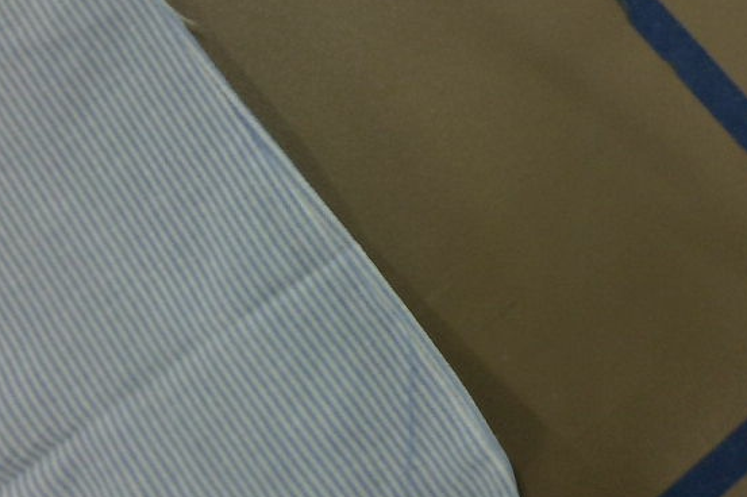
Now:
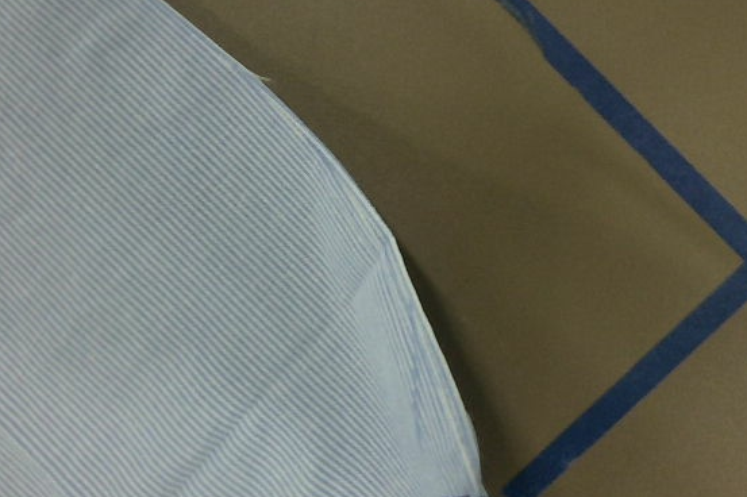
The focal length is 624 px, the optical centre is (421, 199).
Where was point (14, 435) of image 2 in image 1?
out of view
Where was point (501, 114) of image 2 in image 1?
[570, 88]
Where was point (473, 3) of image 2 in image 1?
out of view
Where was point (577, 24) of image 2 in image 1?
out of view
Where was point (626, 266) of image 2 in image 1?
[724, 297]
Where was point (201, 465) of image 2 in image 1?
out of view
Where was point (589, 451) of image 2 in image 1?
out of view
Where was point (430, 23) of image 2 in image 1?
out of view
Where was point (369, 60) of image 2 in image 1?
[403, 8]
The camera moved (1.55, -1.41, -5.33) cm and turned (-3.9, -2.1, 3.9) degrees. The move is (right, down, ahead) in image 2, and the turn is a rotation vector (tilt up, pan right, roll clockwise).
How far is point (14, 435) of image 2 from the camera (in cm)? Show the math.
Match in image 1: out of view, so can't triangulate
Estimated depth ≈ 21.3 cm
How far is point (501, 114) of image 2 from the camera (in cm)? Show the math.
Match in image 1: (570, 88)
Lens distortion: small
Corrected for the turn = (570, 88) rotated by (3.9, 2.1, -3.9) degrees = (587, 31)
Disparity in x = 587 - 501 = 86 px
Pixels from centre = 587 - 421 = 166 px
Depth = (focal length · move right - pixels from centre · move ahead) / disparity = (624 · 1.55 - 166 · (-5.33)) / 86 = (967.2 - (-884.78)) / 86 = 1851.98 / 86 = 21.5 cm
